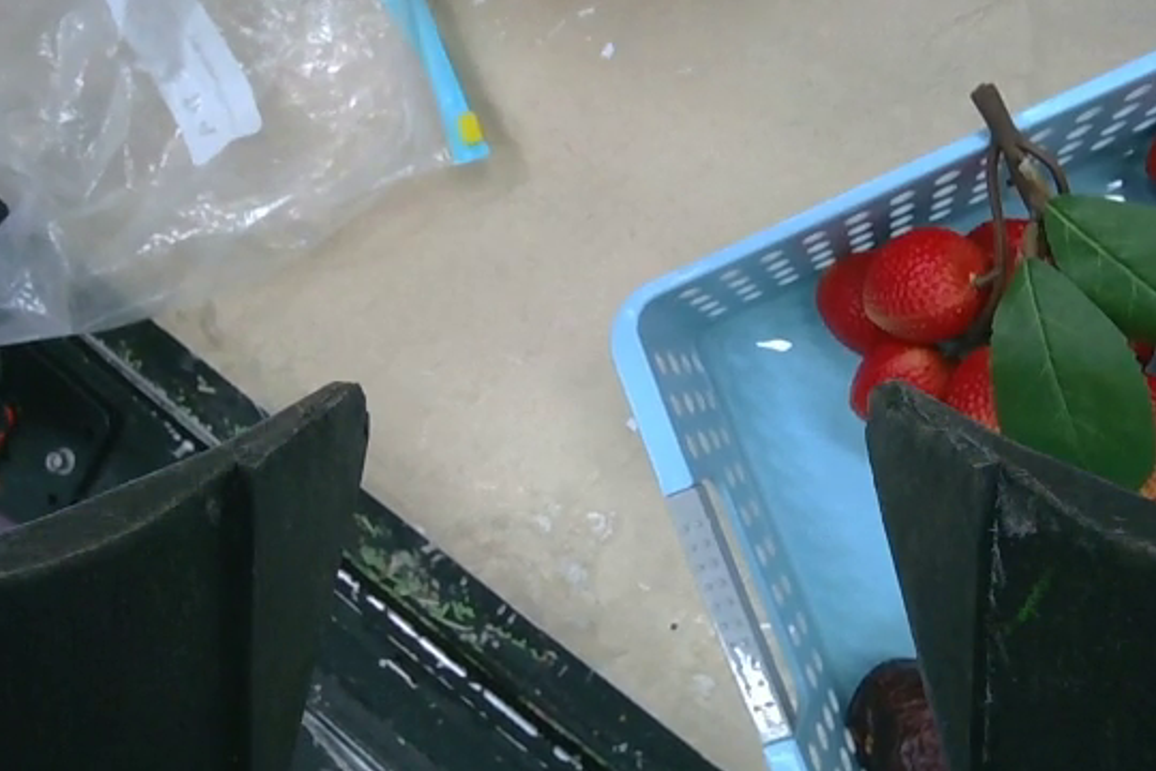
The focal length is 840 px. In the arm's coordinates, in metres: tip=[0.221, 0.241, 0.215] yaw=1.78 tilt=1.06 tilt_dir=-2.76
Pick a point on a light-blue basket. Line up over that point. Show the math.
Light-blue basket: at (733, 373)
Where the gripper would land: (770, 414)
Offset right in the picture ≈ -0.015 m
Offset up in the picture ≈ 0.017 m
Picture right, in the arm's axes = (cos(yaw), sin(yaw)) = (cos(1.78), sin(1.78)) = (-0.208, 0.978)
Picture up, in the arm's axes = (-sin(yaw), cos(yaw)) = (-0.978, -0.208)
Move = offset right × picture right + offset up × picture up = -0.015 × (-0.208, 0.978) + 0.017 × (-0.978, -0.208) = (-0.014, -0.018) m
New position = tip + move = (0.221, 0.241) + (-0.014, -0.018) = (0.207, 0.223) m
Distance to move = √((-0.014)² + (-0.018)²) = 0.023 m
Already lined up (within 0.02 m)? 0.023 ≥ 0.02, so no
